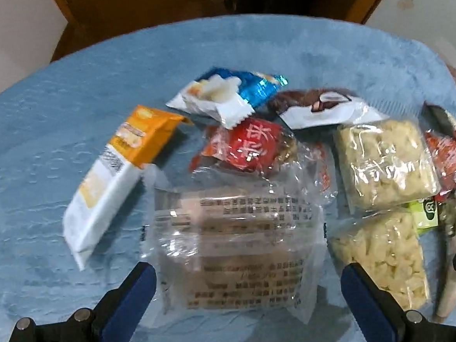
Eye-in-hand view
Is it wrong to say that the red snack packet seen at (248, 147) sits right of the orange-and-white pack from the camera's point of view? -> No
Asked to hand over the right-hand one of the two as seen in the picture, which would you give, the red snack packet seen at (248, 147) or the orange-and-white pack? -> The red snack packet
